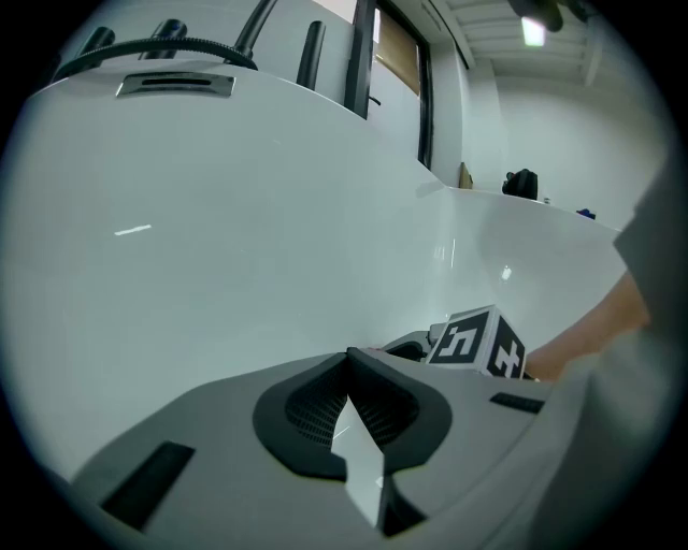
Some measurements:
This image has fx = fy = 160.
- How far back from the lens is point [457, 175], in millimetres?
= 1078
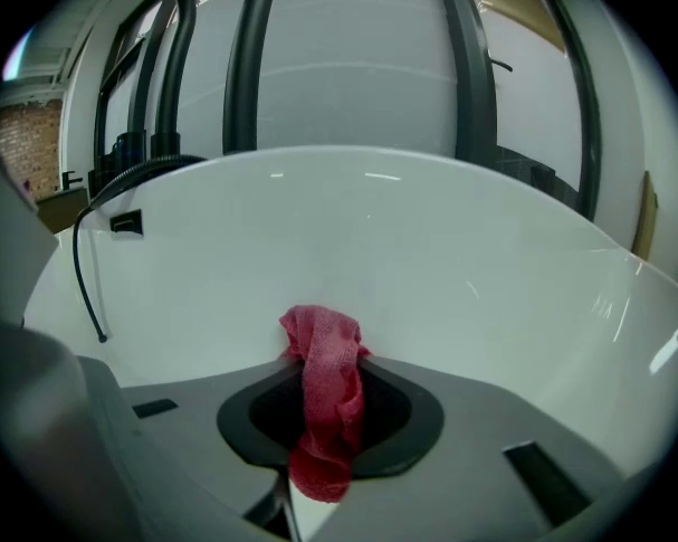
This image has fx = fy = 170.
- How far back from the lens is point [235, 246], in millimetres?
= 95
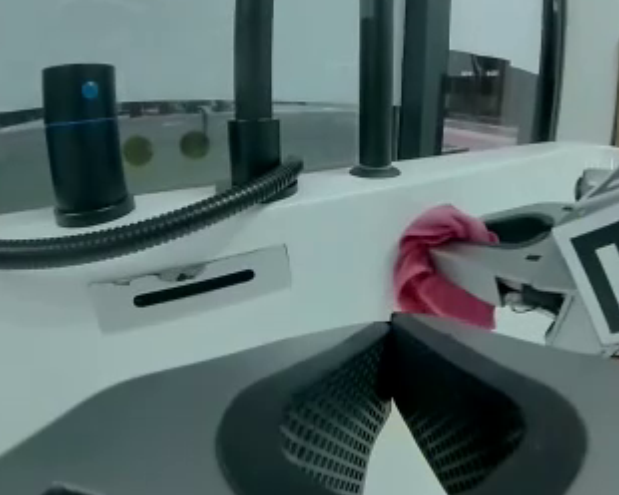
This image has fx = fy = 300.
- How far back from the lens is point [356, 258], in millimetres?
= 211
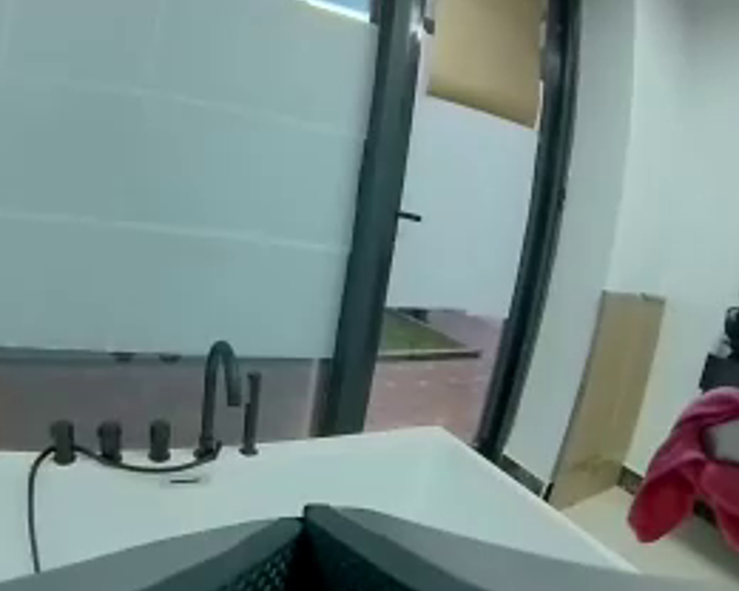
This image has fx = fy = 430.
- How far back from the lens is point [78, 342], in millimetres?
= 1074
